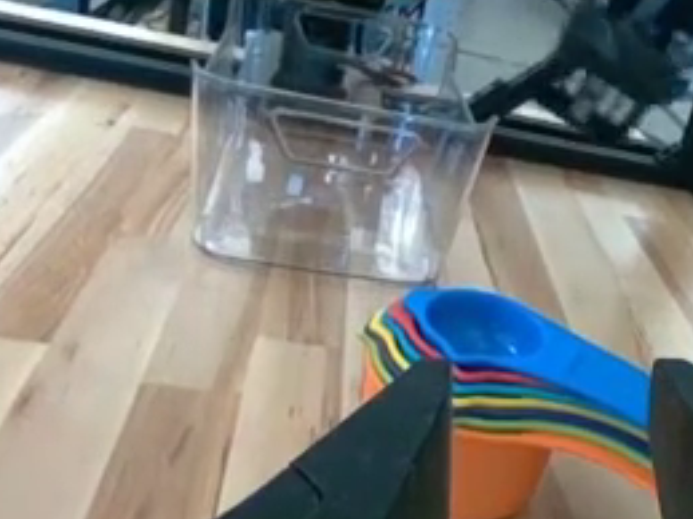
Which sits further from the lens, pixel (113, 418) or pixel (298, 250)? Pixel (298, 250).
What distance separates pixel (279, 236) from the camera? 0.511 meters.
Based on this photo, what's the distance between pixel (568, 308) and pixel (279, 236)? 0.181 meters.
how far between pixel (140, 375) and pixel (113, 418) 0.032 meters.
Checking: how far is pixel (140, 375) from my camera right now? 0.404 meters.
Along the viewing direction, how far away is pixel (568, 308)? 0.527 meters.
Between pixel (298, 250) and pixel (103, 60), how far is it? 0.331 meters.
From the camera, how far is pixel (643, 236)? 0.655 meters.
